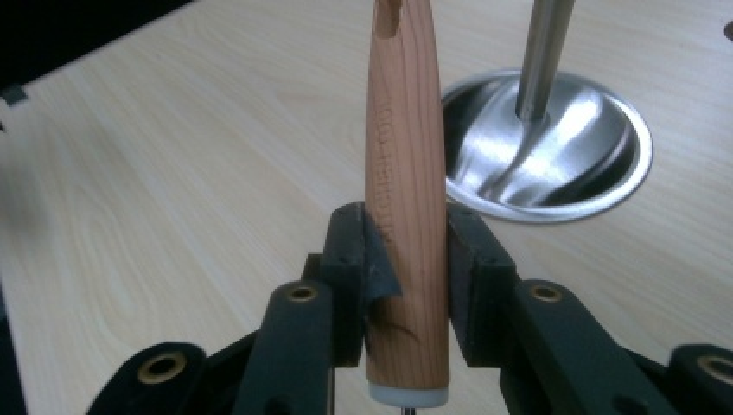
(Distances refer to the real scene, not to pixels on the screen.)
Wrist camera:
Query: what is distance between point (503, 213) and point (331, 113)
Roughly is fine. Answer in a sentence.
Result: The real-world distance between point (503, 213) and point (331, 113) is approximately 6 in.
Query: Point (728, 261): how much farther than point (337, 282)? Roughly is fine. Answer in a sentence.
Result: Point (728, 261) is farther from the camera than point (337, 282) by 4 in.
Query: At which pixel can you see a wooden handle, and how far away, in inches?
Result: (407, 185), 4 in
